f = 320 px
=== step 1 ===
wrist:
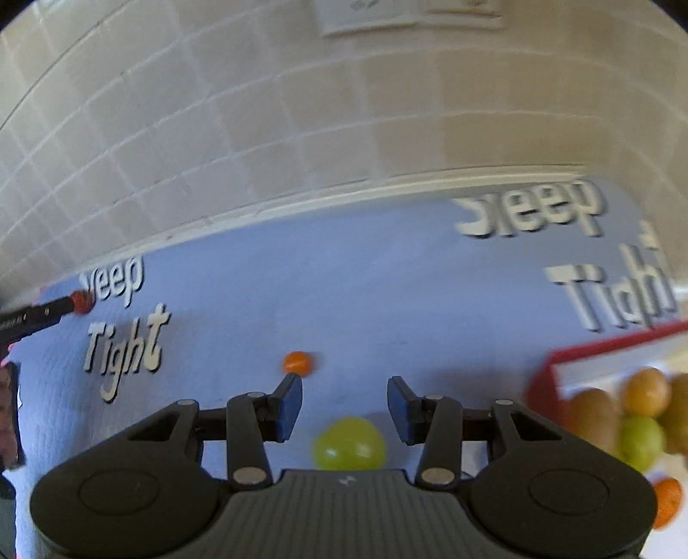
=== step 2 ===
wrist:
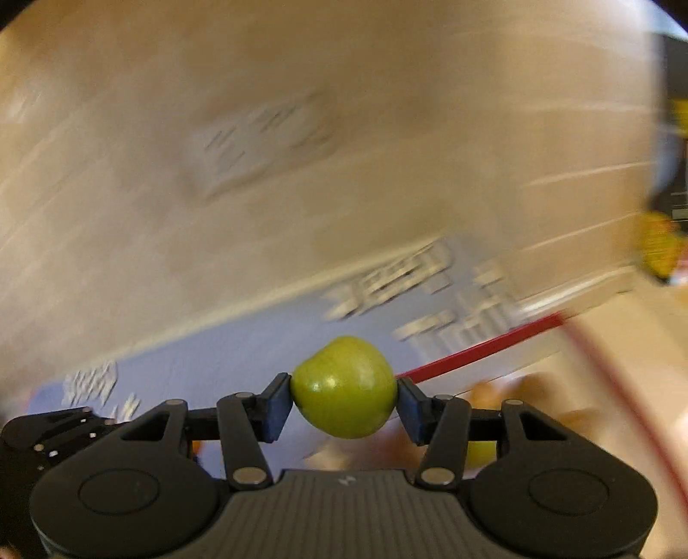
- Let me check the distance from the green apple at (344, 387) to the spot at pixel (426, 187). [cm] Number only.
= 39.7
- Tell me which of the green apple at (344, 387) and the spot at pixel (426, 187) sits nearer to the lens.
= green apple at (344, 387)
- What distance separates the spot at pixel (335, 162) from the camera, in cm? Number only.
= 39.1
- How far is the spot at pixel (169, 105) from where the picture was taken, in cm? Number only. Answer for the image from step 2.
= 29.3
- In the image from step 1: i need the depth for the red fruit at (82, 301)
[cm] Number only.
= 36.1
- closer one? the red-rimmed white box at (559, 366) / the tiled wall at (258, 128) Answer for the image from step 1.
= red-rimmed white box
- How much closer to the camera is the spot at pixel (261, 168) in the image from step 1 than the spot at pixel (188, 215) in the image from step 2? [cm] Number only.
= 5.4
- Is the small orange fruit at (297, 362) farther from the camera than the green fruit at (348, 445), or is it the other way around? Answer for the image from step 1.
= small orange fruit
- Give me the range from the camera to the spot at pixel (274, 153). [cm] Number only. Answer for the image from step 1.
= 31.8
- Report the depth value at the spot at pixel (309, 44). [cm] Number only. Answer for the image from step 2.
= 29.0
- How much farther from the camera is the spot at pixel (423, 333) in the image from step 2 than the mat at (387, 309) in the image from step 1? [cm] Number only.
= 10.4
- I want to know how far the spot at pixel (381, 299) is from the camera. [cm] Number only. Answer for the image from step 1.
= 29.2
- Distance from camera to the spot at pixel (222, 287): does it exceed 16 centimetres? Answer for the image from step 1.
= yes
